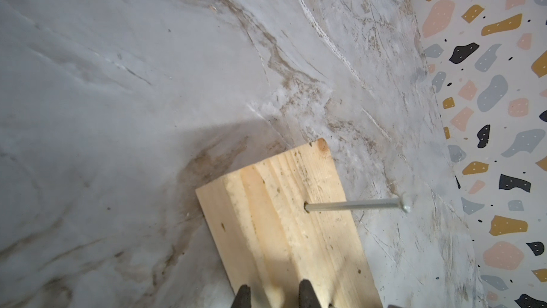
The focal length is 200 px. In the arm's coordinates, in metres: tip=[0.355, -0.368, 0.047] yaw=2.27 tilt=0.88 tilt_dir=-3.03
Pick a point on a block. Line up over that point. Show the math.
Block: pixel (281, 229)
Where the gripper would land: (266, 295)
Gap right in the image ≈ 0.003 m
Gap up in the image ≈ 0.029 m
Image right, in the arm's axes = (cos(yaw), sin(yaw)) = (cos(2.27), sin(2.27)) = (-0.644, 0.765)
Image up, in the arm's axes = (-sin(yaw), cos(yaw)) = (-0.765, -0.644)
Move = gap right × image right + gap up × image up = 0.003 × (-0.644, 0.765) + 0.029 × (-0.765, -0.644) = (-0.024, -0.016) m
Goal = tip + move = (0.355, -0.368) + (-0.024, -0.016) = (0.331, -0.384) m
Length of the move = √((-0.024)² + (-0.016)²) = 0.029 m
Already lined up (within 0.02 m)? 0.029 ≥ 0.02, so no
